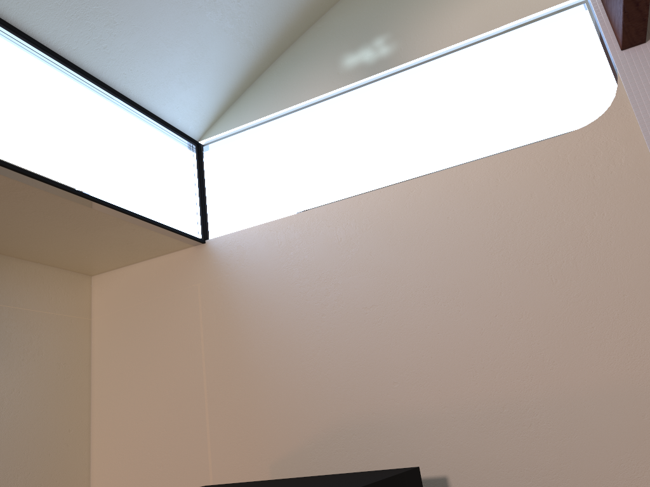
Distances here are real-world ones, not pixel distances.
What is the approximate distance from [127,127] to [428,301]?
164 centimetres

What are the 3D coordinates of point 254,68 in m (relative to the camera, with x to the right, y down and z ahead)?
(-0.38, -1.06, 3.02)

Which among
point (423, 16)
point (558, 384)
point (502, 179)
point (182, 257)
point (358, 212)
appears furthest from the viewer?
point (182, 257)

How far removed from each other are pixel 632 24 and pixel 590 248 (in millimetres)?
852

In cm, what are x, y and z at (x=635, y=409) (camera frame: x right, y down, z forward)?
(105, 49, 191)

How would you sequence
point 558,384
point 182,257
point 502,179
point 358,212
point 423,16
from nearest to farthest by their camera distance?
point 558,384
point 502,179
point 358,212
point 423,16
point 182,257

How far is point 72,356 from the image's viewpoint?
9.72 ft

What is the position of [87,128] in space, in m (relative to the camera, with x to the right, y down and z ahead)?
(-1.03, -0.60, 2.45)

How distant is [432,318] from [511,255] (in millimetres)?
400

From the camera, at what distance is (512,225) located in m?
2.24

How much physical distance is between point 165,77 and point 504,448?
2.25 meters

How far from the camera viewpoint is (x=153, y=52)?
2.62 metres

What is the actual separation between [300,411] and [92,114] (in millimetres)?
1608

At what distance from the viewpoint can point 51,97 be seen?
2314 millimetres

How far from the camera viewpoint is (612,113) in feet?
7.19

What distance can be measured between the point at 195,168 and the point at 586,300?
6.76ft

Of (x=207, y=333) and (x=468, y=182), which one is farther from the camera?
(x=207, y=333)

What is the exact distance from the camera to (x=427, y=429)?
86.5 inches

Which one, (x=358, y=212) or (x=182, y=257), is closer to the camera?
(x=358, y=212)

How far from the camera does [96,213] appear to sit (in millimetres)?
2412

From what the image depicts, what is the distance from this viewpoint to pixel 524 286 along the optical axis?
2.16 m

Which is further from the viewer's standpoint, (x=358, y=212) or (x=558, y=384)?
(x=358, y=212)

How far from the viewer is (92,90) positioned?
256 cm
